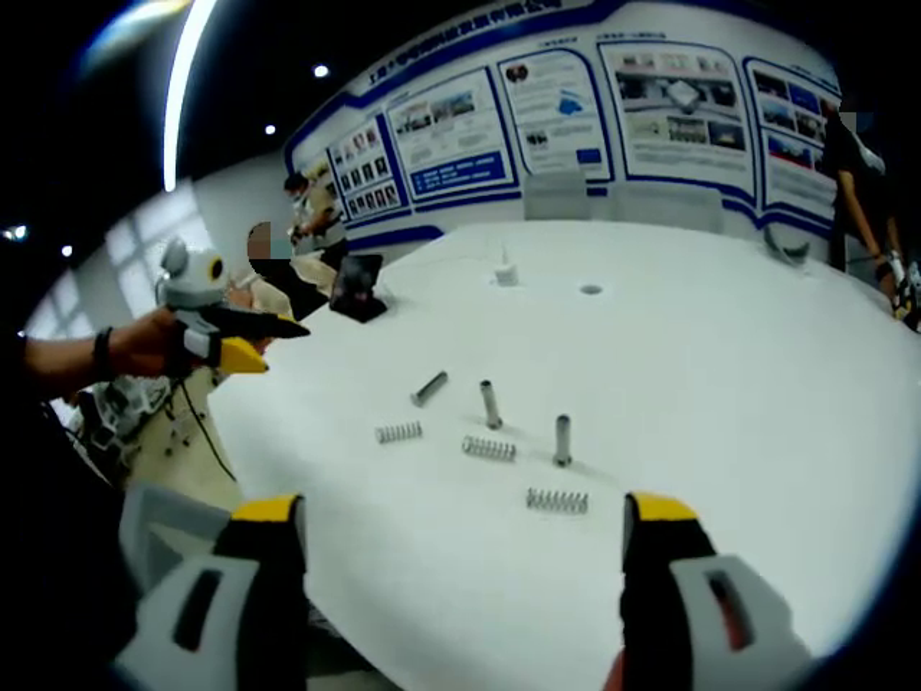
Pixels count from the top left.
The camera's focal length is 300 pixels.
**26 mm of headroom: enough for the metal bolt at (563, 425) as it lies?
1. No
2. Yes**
1

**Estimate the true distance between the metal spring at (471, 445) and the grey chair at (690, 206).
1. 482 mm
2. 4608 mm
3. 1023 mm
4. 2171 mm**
3

